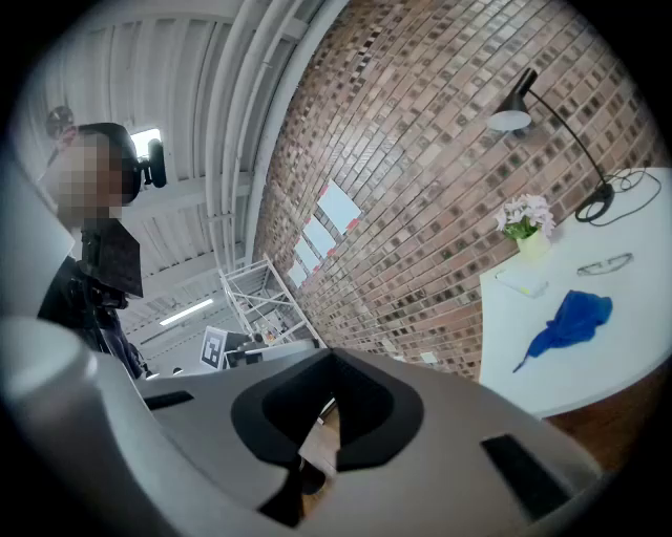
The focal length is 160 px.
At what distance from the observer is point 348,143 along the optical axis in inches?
28.01

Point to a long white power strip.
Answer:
[523, 280]

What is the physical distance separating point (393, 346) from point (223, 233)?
2.541m

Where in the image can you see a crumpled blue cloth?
(569,321)

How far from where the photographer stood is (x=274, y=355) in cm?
18.7

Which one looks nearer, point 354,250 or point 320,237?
point 354,250

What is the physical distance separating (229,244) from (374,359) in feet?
8.881

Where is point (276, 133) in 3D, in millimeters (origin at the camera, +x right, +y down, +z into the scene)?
(-474, -1098, 1025)

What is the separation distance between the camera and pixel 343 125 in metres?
0.680

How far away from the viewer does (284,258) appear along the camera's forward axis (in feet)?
5.368

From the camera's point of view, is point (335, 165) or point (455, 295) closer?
point (455, 295)

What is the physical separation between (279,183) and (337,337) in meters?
1.531

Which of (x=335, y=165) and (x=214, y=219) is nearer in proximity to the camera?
(x=335, y=165)

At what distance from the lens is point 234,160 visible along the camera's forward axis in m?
1.176

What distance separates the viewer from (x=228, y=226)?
6.008 ft

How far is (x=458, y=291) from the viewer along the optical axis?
61.9cm

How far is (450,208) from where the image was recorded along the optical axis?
53.5 cm

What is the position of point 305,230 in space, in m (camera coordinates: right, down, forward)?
(-0.232, -0.291, 1.215)

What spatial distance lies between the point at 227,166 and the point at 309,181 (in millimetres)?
933
